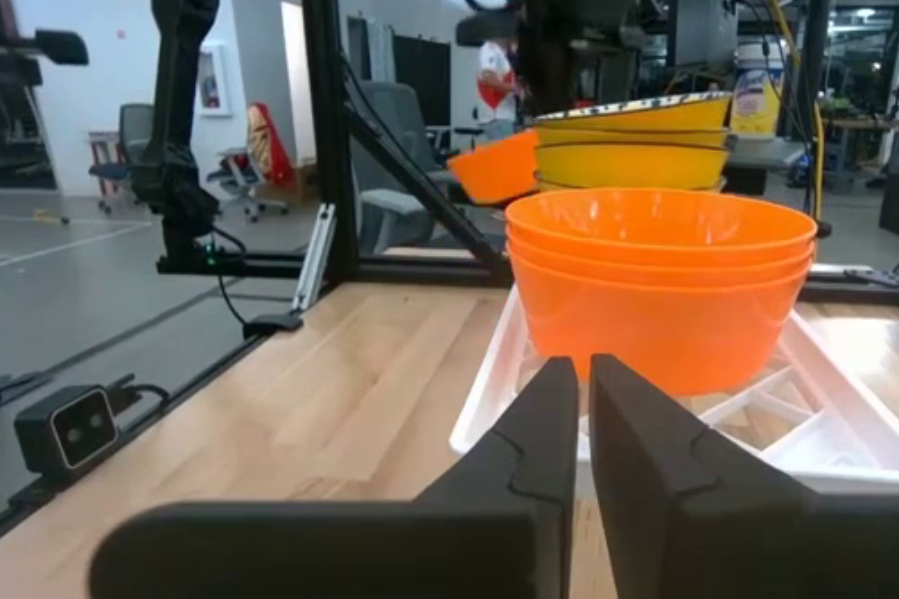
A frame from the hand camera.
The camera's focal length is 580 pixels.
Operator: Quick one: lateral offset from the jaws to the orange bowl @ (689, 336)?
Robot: 1.7 inches right
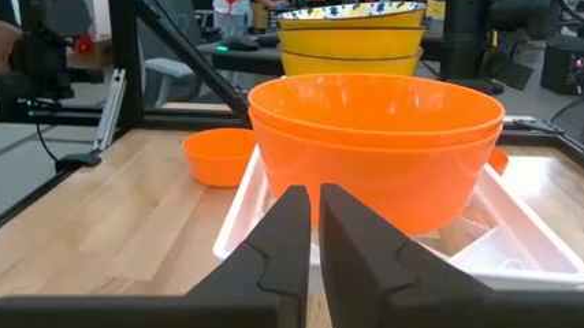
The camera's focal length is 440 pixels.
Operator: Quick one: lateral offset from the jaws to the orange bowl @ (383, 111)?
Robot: 2.2 inches right
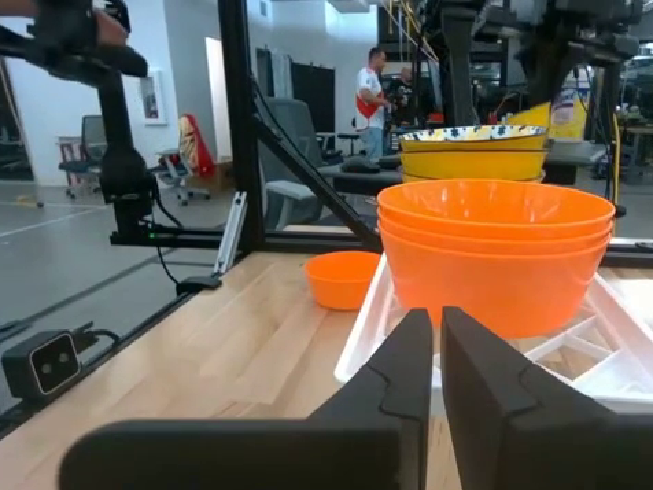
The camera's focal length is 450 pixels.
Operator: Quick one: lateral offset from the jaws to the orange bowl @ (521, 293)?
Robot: 1.7 inches right
